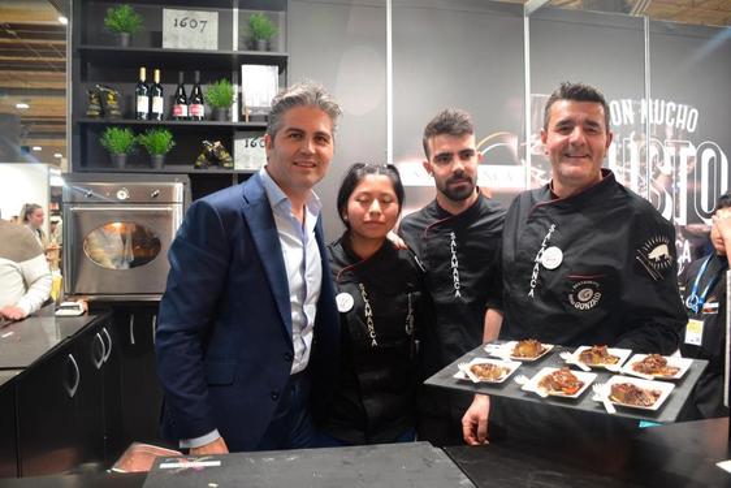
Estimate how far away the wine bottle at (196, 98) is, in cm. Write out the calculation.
Edges: (197, 70), (196, 120)
Real size ≈ 38.3 cm
Size in the image = √((197 − 196)² + (120 − 70)²) = 50 px
Focal length ≈ 580 px
Distance from the camera = focal length × real size ÷ size in the image = 580 × 38.3 ÷ 50 = 444.3 cm
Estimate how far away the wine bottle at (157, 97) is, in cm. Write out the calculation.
Edges: (157, 68), (156, 120)
Real size ≈ 38.5 cm
Size in the image = √((157 − 156)² + (120 − 68)²) = 52 px
Distance from the camera = focal length × real size ÷ size in the image = 580 × 38.5 ÷ 52 = 429.4 cm
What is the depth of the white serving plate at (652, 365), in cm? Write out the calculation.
Edges: (624, 365), (689, 369)
Real size ≈ 14.4 cm
Size in the image = √((689 − 624)² + (369 − 365)²) = 65 px
Distance from the camera = focal length × real size ÷ size in the image = 580 × 14.4 ÷ 65 = 128.5 cm
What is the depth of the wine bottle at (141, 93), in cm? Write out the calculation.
Edges: (142, 66), (142, 120)
Real size ≈ 39.3 cm
Size in the image = 120 − 66 = 54 px
Distance from the camera = focal length × real size ÷ size in the image = 580 × 39.3 ÷ 54 = 422.1 cm
